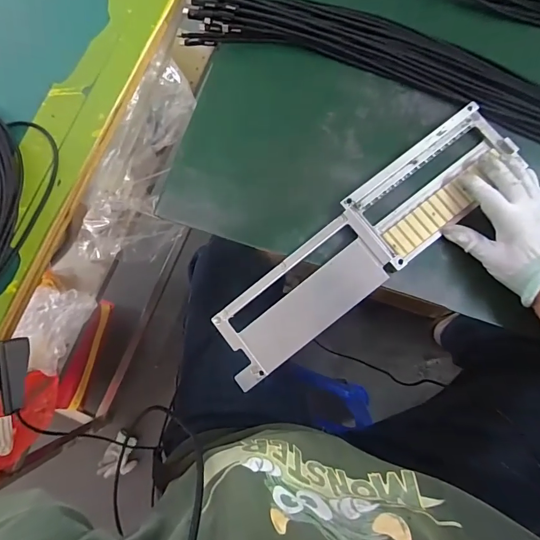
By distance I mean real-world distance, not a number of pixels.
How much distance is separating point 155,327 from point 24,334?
52.2 centimetres

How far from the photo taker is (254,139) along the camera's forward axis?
0.452 meters

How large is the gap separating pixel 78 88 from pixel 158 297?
76.6cm

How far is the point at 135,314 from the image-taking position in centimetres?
114.6

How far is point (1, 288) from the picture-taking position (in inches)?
16.74

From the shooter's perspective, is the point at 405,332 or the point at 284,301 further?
the point at 405,332

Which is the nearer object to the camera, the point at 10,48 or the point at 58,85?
the point at 58,85

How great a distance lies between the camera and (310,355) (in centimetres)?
119.1

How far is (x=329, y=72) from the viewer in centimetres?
45.4

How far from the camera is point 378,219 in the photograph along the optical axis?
1.415ft

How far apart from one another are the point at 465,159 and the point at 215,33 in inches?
13.41

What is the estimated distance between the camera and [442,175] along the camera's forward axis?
43.8 centimetres

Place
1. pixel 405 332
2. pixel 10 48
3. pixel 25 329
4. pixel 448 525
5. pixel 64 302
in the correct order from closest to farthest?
pixel 448 525
pixel 10 48
pixel 25 329
pixel 64 302
pixel 405 332

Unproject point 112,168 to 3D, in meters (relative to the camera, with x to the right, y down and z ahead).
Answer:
(-0.226, -0.148, 0.552)

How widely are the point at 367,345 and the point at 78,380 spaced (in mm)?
866

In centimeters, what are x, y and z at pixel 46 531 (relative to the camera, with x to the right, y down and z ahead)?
(-14.4, 16.9, 25.8)

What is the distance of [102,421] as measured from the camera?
112.1 cm

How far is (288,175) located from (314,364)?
33.60 inches

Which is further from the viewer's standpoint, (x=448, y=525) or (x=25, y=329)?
(x=25, y=329)

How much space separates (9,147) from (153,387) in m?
0.894

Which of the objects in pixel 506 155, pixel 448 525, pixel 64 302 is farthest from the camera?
pixel 64 302

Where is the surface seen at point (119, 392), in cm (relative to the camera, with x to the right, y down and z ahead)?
(-43.7, 35.6, 114.6)

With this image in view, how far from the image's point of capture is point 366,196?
1.400 ft
